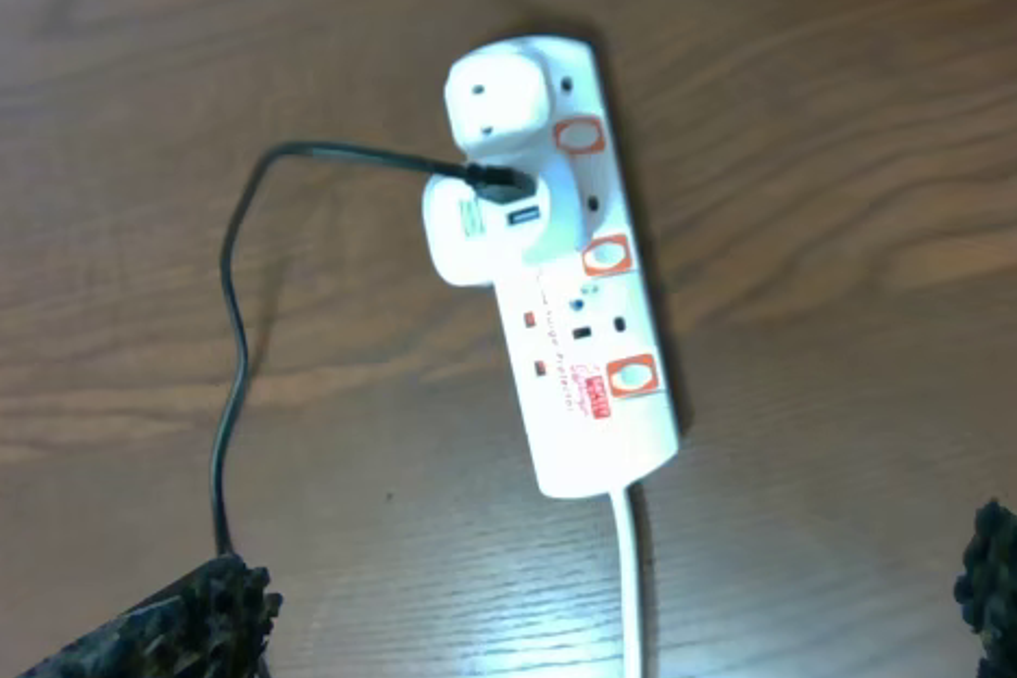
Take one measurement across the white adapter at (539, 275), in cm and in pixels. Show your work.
True span ~ 20.6 cm
Endpoints: (488, 46), (589, 493)
Span in pixels = sqrt((589 - 488)**2 + (493 - 46)**2) = 458 px
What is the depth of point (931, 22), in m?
0.305
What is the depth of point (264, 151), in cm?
37.7
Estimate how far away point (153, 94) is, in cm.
39.2
